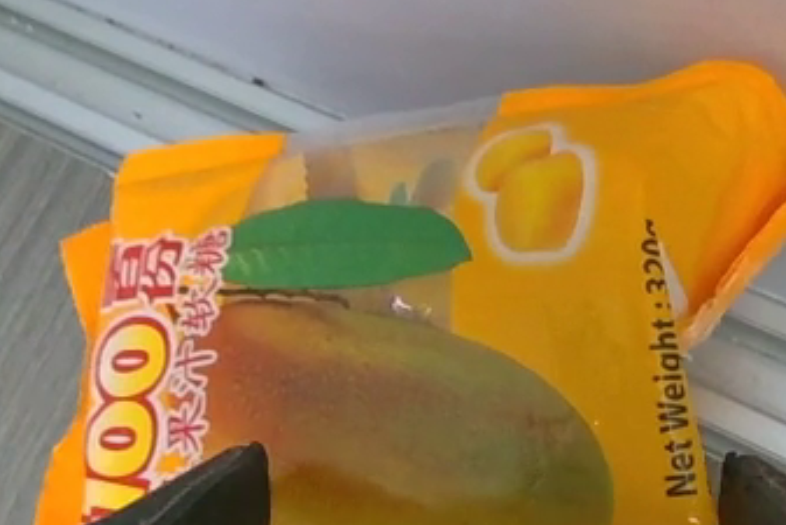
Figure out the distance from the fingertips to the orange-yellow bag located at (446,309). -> The distance from the fingertips to the orange-yellow bag located at (446,309) is 2.9 centimetres.
